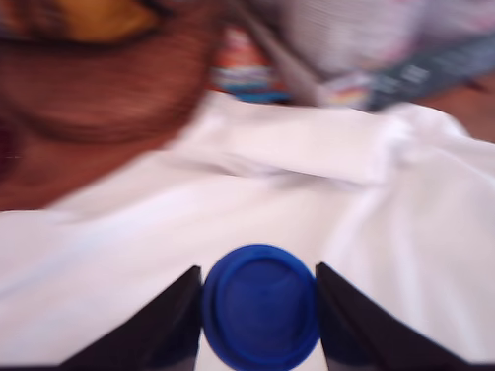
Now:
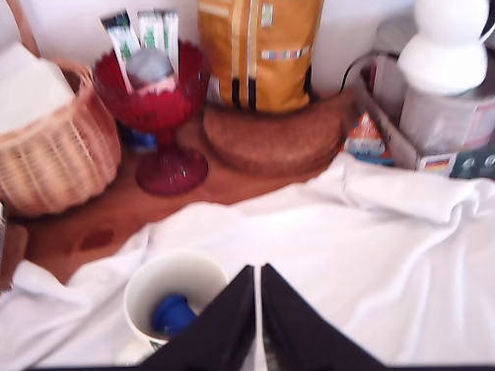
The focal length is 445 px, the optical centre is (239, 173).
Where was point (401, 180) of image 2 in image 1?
[303, 124]
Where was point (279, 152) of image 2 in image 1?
[121, 105]
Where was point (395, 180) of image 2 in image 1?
[295, 125]
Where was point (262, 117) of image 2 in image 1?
[88, 53]
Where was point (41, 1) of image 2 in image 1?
out of view
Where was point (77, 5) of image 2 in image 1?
out of view
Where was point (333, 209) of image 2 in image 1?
[213, 184]
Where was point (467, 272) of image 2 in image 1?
[412, 250]
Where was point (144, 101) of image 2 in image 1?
out of view
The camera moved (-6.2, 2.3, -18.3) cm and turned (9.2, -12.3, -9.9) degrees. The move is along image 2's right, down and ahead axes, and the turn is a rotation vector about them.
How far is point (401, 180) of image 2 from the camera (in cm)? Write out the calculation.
Same point in image 1: (303, 124)
Lens distortion: small
Corrected for the turn = (303, 124) rotated by (-9.2, 12.3, 9.9) degrees = (406, 216)
Parallax in y = 216 - 180 = 36 px
Pixels from centre = 216 - 173 = 43 px
Depth = (focal length · move down - pixels from centre · move ahead) / parallax = (445 · 2.3 - 43 · (-18.3)) / 36 = (1023.5 - (-786.9)) / 36 = 1810.4 / 36 = 50.3 cm
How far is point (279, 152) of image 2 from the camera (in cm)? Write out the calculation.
Same point in image 1: (121, 105)
Lens distortion: small
Corrected for the turn = (121, 105) rotated by (-9.2, 12.3, 9.9) degrees = (227, 168)
Parallax in x = 227 - 279 = -52 px
Pixels from centre = 227 - 239 = -12 px
Depth = (focal length · move right - pixels from centre · move ahead) / parallax = (445 · (-6.2) - (-12) · (-18.3)) / (-52) = (-2759 - 219.6) / (-52) = -2978.6 / (-52) = 57.3 cm
